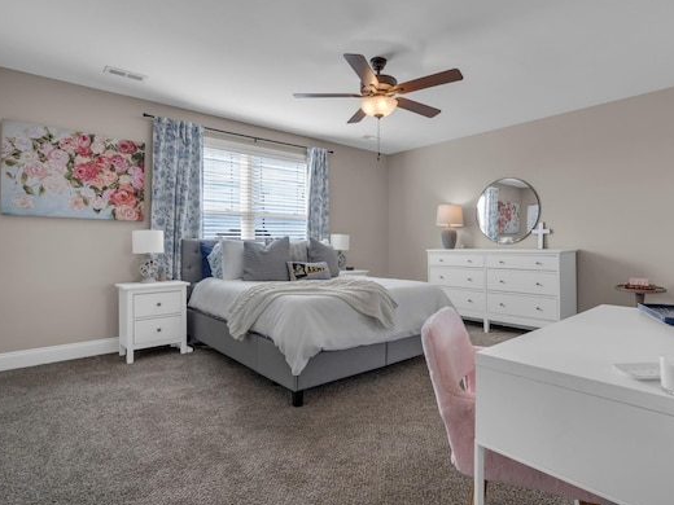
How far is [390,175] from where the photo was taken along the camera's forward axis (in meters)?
6.45

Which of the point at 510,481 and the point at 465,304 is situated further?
the point at 465,304

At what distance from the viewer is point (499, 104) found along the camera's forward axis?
159 inches

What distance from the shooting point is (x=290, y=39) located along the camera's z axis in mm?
2864

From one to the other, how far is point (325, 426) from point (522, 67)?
3229 mm

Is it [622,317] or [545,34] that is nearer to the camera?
[622,317]

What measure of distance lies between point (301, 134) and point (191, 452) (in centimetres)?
422

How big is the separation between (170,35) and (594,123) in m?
4.23

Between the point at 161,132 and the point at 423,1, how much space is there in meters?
3.02

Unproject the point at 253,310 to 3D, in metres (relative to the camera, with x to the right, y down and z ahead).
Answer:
(-0.62, 0.43, 2.93)

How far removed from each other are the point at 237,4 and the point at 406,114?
240cm

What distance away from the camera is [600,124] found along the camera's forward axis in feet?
13.2

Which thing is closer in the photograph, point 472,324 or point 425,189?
point 472,324

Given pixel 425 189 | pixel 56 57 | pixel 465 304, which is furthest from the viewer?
pixel 425 189

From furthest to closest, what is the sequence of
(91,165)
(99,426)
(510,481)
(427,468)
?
(91,165)
(99,426)
(427,468)
(510,481)

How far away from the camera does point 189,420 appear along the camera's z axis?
2.39 m

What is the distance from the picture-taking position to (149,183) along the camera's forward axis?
13.7 feet

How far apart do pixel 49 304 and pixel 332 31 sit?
3.42m

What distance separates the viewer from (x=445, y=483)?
1691mm

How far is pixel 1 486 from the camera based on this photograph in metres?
1.79

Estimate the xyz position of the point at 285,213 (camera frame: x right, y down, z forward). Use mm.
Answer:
(-689, -544, 5303)

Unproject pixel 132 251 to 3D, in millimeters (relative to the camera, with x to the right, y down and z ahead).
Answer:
(-2000, -8, 3900)

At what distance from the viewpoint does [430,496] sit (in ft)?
5.28
